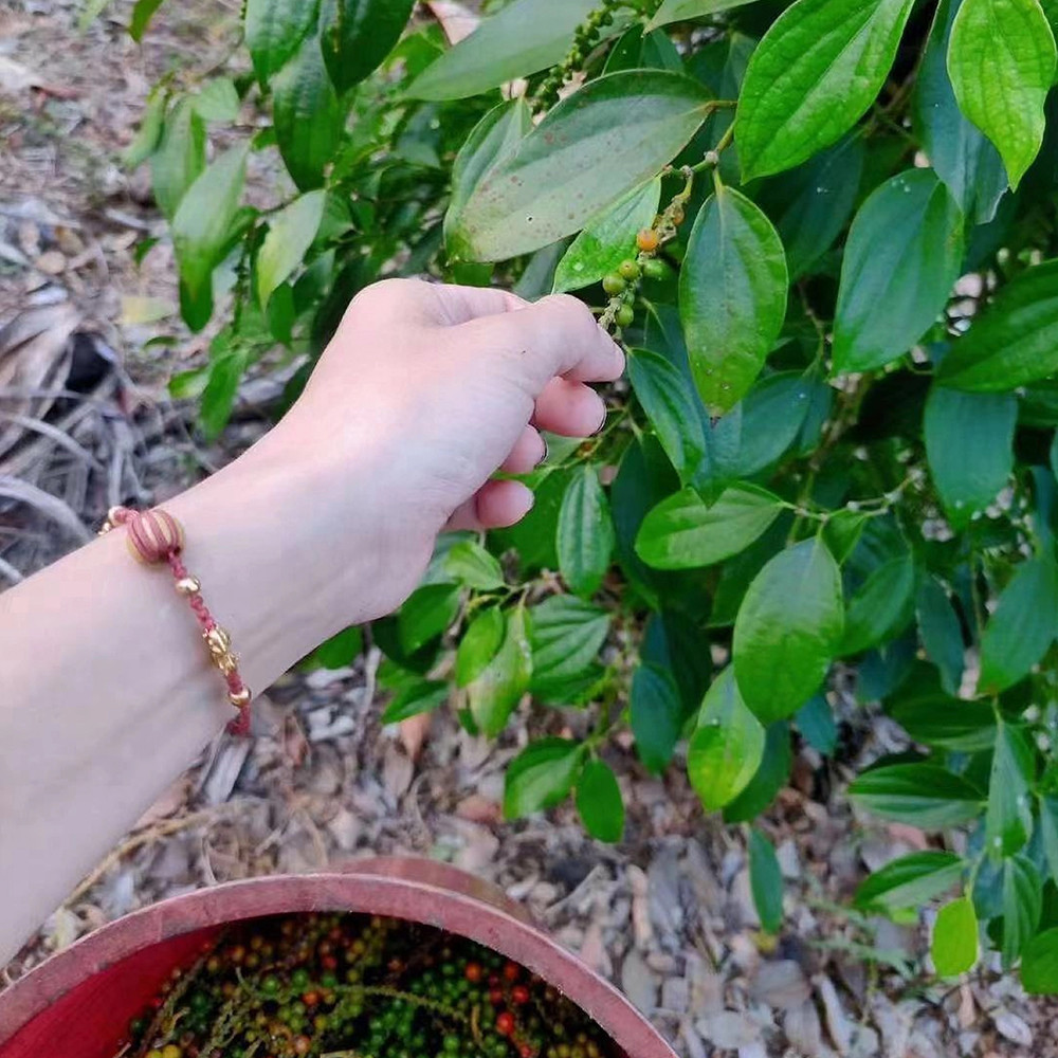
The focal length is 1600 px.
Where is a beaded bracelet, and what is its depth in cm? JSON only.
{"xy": [167, 549], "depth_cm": 38.5}
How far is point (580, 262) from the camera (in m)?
0.363
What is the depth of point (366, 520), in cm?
42.2
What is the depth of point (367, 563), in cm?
43.8
